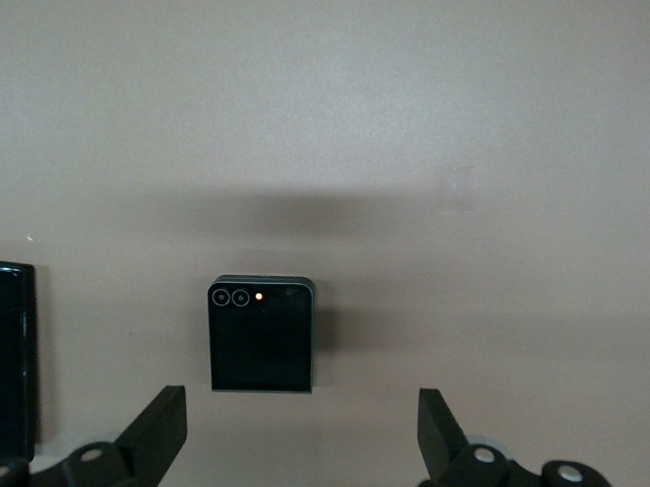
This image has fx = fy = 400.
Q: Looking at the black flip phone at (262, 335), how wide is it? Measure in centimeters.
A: 7.1cm
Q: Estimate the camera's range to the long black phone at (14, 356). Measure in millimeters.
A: 279mm
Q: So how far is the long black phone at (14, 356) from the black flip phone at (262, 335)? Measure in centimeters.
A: 18.0cm
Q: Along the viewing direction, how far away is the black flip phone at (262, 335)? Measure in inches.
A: 10.6in
